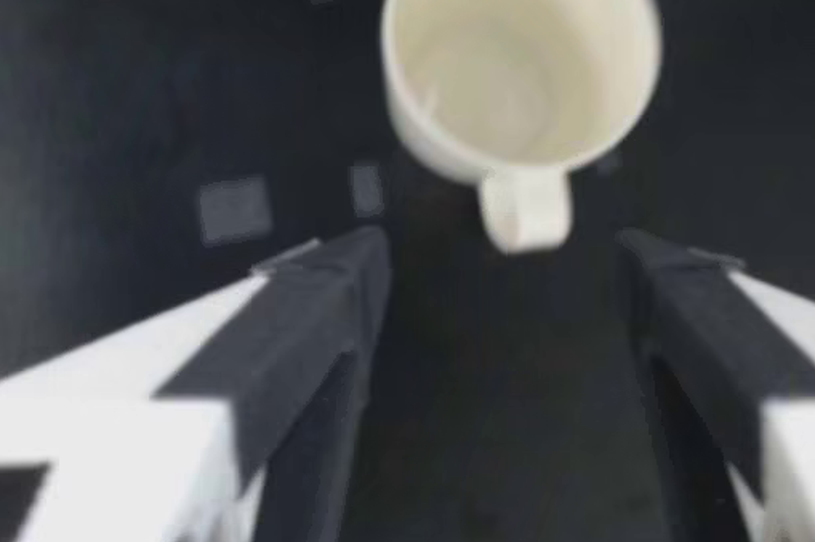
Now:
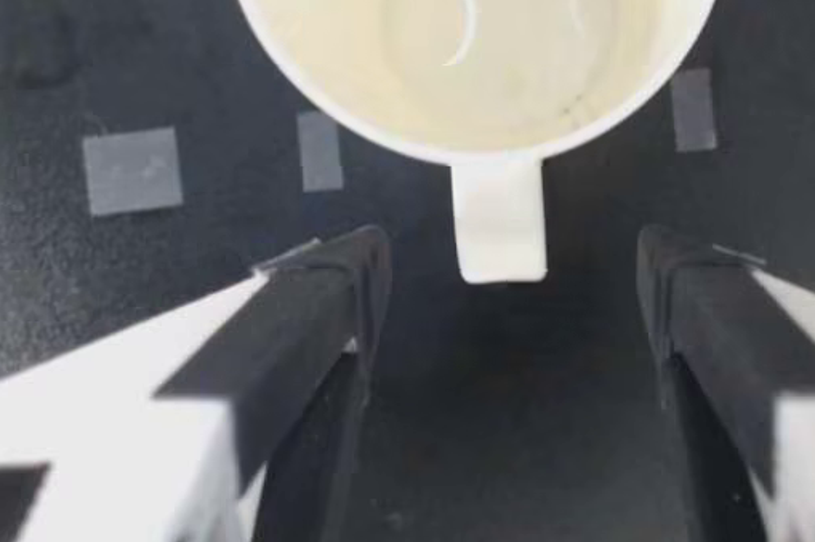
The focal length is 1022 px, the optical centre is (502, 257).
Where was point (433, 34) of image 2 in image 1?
[442, 110]
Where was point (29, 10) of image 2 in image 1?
[153, 100]
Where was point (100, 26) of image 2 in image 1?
[206, 110]
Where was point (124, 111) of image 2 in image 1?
[226, 168]
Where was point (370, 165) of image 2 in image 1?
[402, 199]
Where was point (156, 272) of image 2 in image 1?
hidden
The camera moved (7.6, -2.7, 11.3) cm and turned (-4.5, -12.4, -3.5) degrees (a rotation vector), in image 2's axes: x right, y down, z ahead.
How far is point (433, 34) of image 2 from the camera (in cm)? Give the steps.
Same point in image 1: (442, 110)
Lens distortion: small
Without the rotation = (442, 110) rotated by (4.5, 12.4, 3.5) degrees = (677, 28)
Shift in x = 677 − 433 = 244 px
Pixels from centre = 677 − 502 = 175 px
Depth = (focal length × move right − pixels from centre × move ahead) / shift = (1022 × 7.6 − 175 × 11.3) / 244 = (7767.2 − 1977.5) / 244 = 5789.7 / 244 = 23.7 cm
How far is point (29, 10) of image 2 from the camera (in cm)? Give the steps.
Same point in image 1: (153, 100)
Lens distortion: small
Without the rotation = (153, 100) rotated by (4.5, 12.4, 3.5) degrees = (395, 12)
Shift in x = 395 − 29 = 366 px
Pixels from centre = 395 − 502 = -107 px
Depth = (focal length × move right − pixels from centre × move ahead) / shift = (1022 × 7.6 − (-107) × 11.3) / 366 = (7767.2 − (-1209.1)) / 366 = 8976.3 / 366 = 24.5 cm
